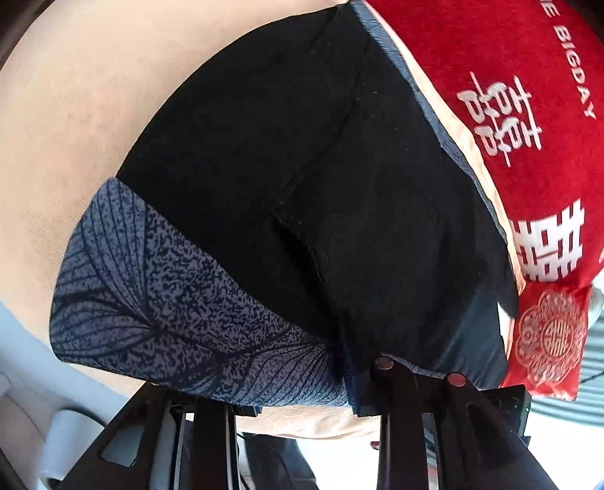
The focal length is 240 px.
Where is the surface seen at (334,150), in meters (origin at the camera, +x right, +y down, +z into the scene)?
(0.020, -0.059, 0.142)

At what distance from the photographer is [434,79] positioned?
304 millimetres

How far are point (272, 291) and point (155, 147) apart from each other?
0.088m

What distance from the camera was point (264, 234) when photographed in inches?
4.43

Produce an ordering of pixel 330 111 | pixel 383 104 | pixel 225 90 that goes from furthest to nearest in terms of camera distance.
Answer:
pixel 383 104 > pixel 330 111 > pixel 225 90

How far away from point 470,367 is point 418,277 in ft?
0.667

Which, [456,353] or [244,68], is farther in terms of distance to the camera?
[456,353]

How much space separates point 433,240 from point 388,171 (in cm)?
8.5

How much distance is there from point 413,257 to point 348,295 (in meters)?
0.077

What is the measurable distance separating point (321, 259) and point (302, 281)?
0.058 feet

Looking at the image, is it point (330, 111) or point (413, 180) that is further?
point (413, 180)

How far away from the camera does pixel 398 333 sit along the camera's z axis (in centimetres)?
17.2

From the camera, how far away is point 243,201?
0.103 metres

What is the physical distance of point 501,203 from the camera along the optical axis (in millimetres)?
434

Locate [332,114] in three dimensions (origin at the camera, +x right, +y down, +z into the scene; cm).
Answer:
(1.9, -8.4, 13.8)

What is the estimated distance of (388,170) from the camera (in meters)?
0.176

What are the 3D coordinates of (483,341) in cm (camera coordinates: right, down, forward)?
(26.4, 13.8, 25.5)

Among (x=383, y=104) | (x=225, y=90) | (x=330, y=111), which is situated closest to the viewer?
(x=225, y=90)

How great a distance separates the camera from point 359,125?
0.528 ft

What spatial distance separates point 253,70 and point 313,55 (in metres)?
0.055

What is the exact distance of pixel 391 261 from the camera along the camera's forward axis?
0.558 feet

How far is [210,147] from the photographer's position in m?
0.094
